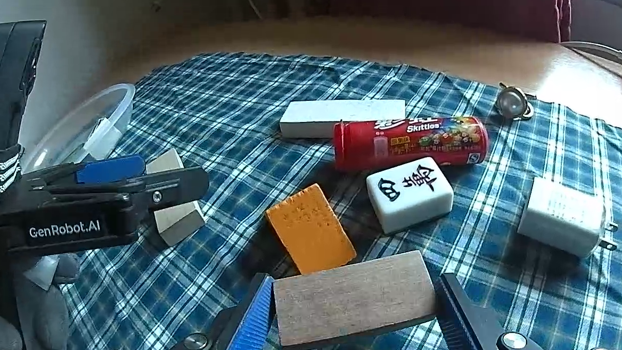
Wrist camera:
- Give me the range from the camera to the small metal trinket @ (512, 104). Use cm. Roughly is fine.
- 21 centimetres.
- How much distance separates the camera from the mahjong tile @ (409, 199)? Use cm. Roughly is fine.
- 16 centimetres.
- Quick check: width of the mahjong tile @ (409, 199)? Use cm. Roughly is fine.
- 4 centimetres.
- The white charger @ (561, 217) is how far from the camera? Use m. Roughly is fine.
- 0.13 metres.
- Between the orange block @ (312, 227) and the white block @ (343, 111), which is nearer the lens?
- The orange block.
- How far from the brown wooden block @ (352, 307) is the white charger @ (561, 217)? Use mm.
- 108 millimetres.
